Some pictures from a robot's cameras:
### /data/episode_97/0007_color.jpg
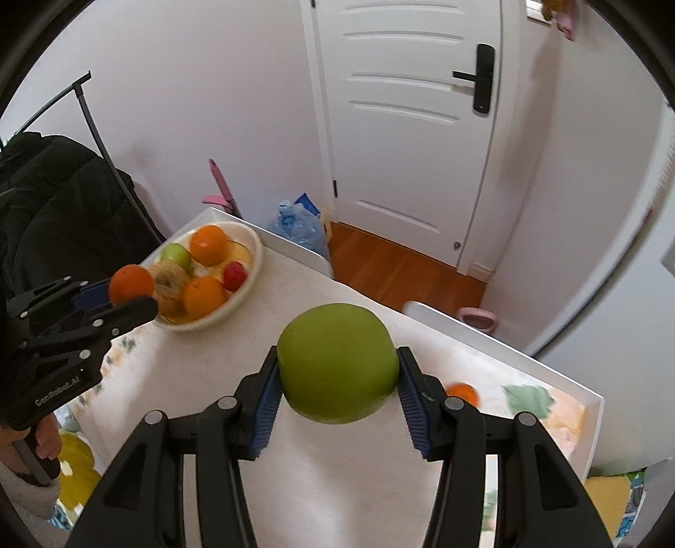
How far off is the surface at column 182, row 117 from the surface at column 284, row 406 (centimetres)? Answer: 87.8
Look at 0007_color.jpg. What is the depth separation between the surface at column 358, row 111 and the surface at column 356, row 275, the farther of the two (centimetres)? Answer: 35.6
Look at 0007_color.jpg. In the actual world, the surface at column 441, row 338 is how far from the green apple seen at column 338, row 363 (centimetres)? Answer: 20.3
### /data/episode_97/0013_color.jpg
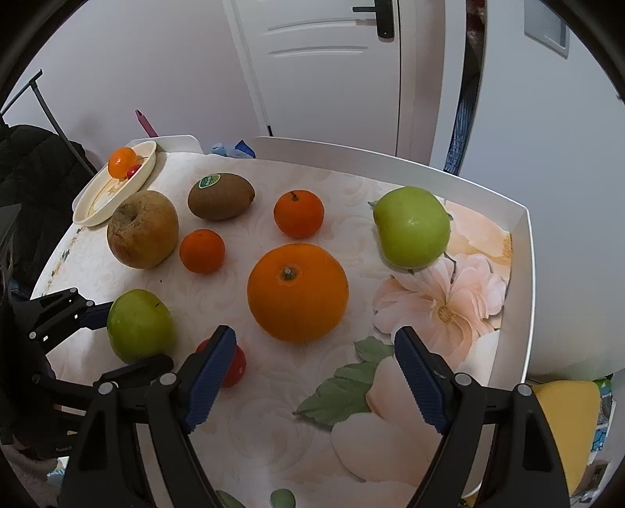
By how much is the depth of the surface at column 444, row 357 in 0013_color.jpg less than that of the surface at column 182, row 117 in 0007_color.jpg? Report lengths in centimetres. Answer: 46.3
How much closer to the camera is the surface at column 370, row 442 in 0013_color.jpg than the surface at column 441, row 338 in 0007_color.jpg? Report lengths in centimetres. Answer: 15.6
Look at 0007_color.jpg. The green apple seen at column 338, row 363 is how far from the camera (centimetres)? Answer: 9.3
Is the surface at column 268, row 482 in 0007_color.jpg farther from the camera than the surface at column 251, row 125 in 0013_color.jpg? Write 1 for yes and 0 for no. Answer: 0
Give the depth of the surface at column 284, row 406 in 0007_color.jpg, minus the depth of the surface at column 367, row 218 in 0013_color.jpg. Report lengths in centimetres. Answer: 4.7
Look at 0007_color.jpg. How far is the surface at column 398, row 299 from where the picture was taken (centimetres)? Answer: 119.6
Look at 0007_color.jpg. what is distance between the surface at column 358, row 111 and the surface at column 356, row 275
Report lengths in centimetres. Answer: 80.0
